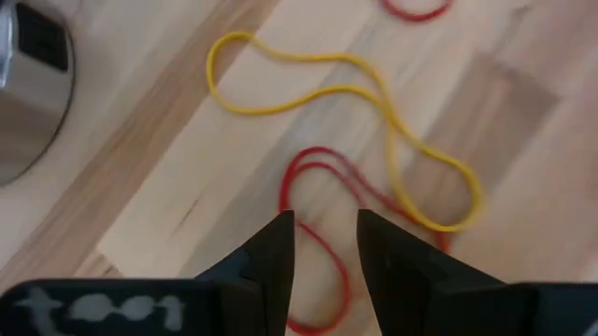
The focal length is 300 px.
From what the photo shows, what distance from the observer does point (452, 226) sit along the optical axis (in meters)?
0.12

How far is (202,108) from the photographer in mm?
151

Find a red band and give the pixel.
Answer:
(313,156)

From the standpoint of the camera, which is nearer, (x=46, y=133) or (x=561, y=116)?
(x=561, y=116)

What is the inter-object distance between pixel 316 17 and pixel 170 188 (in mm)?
110

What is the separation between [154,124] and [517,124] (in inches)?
6.60

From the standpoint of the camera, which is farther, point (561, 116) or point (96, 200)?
point (96, 200)

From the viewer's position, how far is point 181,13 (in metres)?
0.16

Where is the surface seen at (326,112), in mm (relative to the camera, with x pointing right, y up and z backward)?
(12, 27, -139)

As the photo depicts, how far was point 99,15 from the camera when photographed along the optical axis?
0.17 m

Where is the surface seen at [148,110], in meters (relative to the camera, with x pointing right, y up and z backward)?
(-0.079, 0.031, -0.156)

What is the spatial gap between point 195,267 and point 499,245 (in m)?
0.13

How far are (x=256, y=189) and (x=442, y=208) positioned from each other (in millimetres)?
81

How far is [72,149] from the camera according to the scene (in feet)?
0.53

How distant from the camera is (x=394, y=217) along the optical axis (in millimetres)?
129

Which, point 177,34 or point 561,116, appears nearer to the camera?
point 561,116

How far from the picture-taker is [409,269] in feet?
0.22

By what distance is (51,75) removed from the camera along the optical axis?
154 mm

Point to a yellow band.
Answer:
(375, 93)
